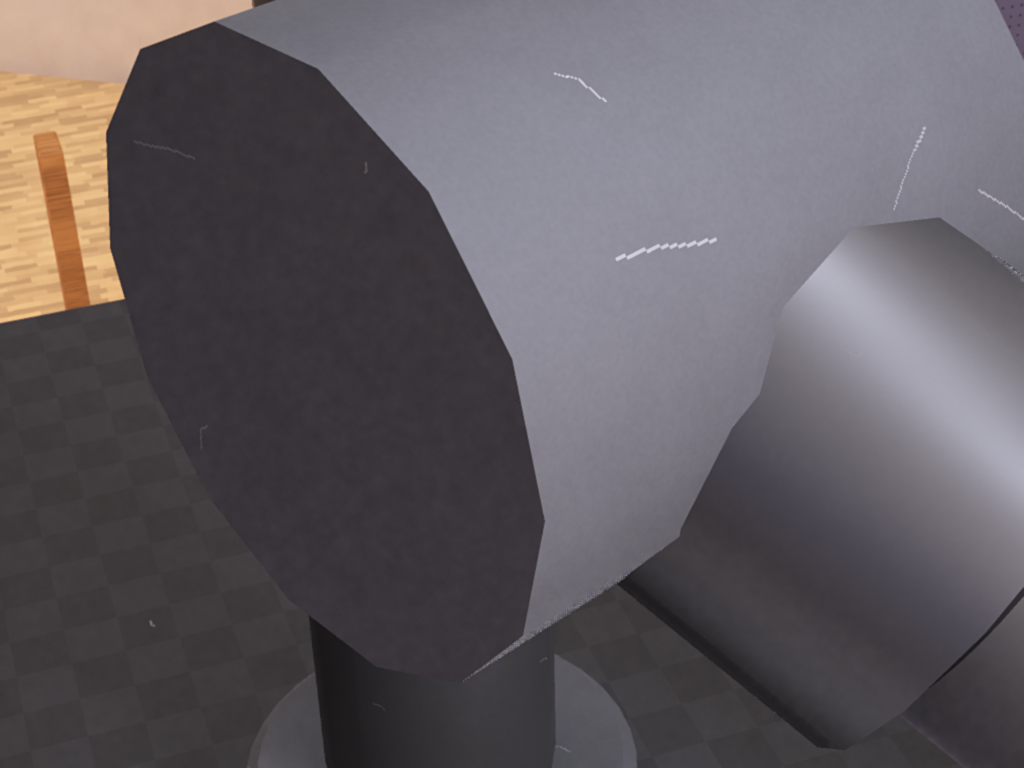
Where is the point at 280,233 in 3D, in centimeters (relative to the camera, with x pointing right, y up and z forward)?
(-2.8, 1.8, 22.0)

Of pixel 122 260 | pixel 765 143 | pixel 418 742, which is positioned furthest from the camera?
pixel 418 742

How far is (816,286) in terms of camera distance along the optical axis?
0.223 meters

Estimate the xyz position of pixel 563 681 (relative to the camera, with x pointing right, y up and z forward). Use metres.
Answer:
(0.016, -0.091, 0.566)

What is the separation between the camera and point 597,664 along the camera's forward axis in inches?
24.56

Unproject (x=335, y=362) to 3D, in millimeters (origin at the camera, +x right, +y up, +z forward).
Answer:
(-21, 3, 223)

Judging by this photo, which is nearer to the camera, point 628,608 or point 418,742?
point 418,742

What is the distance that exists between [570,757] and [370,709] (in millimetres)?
75

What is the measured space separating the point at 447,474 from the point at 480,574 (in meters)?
0.013

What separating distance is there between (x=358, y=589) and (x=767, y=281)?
0.222 feet

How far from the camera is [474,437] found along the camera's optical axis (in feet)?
0.676

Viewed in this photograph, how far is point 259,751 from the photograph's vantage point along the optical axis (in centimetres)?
54.5

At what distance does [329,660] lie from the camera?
0.496 m

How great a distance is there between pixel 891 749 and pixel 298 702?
188 millimetres

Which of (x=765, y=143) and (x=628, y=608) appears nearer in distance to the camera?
(x=765, y=143)

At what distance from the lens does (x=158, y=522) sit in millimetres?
695

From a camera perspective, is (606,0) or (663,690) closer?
(606,0)

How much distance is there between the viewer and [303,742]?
548 millimetres

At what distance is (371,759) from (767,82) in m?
0.322

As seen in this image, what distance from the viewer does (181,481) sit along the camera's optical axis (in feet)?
2.351

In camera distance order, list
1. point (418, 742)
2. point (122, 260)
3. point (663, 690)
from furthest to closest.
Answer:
point (663, 690)
point (418, 742)
point (122, 260)

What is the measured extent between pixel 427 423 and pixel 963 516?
65mm

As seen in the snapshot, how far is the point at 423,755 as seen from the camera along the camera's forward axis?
19.57 inches
